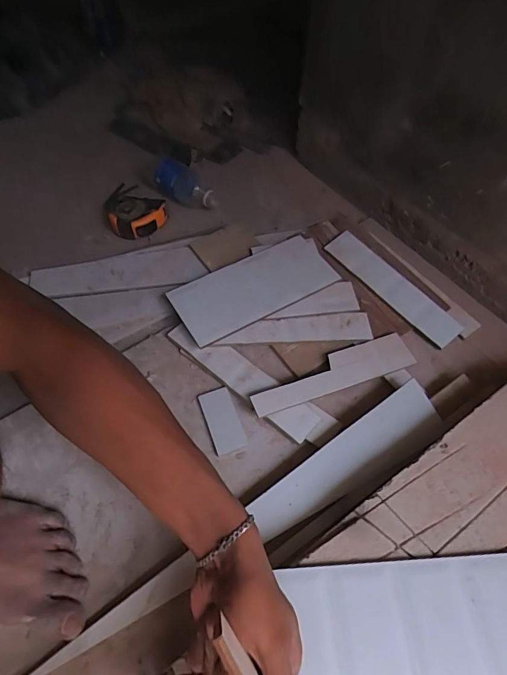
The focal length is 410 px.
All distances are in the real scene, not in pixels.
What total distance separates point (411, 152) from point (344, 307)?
0.867 ft

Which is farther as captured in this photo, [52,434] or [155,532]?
[52,434]

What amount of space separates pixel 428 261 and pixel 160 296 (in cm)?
46.0

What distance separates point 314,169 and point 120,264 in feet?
1.44

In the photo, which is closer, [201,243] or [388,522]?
[388,522]

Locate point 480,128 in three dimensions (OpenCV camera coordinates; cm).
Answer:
(28.9, -26.7, 52.8)

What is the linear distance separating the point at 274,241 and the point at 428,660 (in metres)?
0.56

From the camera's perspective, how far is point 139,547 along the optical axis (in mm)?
472

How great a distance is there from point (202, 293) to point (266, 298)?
96mm

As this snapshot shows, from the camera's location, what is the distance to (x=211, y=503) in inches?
13.37

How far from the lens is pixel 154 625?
0.43m

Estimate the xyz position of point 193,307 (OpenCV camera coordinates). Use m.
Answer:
(-0.088, -0.045, 0.604)

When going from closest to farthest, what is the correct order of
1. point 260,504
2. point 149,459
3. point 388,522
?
point 149,459 < point 388,522 < point 260,504

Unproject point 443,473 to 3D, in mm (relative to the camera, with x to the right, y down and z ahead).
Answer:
(207, 148, 451)

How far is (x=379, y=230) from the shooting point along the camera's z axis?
757 millimetres

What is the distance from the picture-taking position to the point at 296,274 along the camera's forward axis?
62.6 cm

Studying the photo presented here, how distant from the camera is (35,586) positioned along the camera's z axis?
0.43 m

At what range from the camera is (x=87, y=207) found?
83.3cm

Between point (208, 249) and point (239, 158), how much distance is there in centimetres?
29.4

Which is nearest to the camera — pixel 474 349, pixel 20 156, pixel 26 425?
pixel 26 425

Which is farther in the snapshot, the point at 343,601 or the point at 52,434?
the point at 52,434

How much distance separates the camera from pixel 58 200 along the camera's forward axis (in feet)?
2.75

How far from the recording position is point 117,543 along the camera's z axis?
1.563 ft
